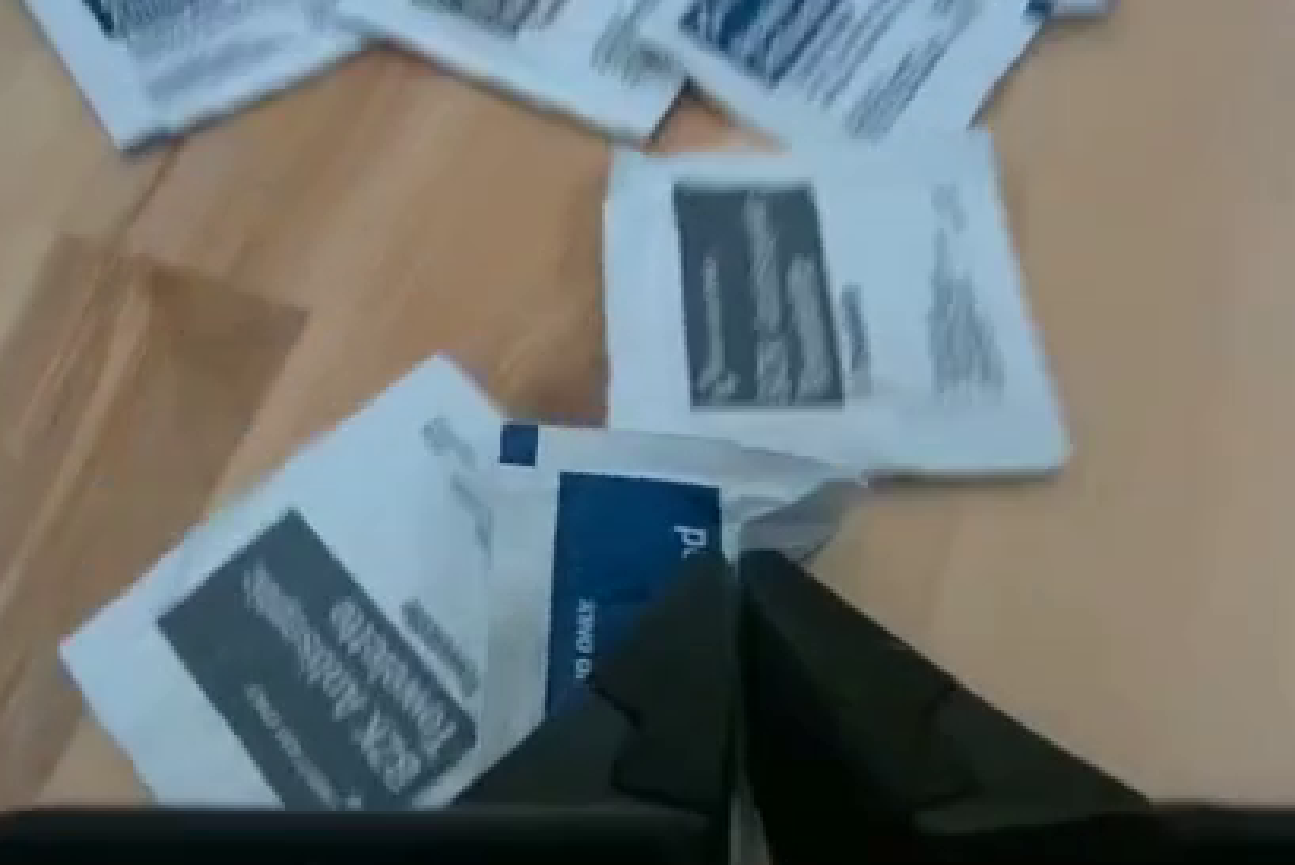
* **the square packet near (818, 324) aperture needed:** 5.5 centimetres
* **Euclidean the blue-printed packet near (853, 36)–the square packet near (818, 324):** 5.4 centimetres
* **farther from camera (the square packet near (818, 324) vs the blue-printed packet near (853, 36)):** the blue-printed packet
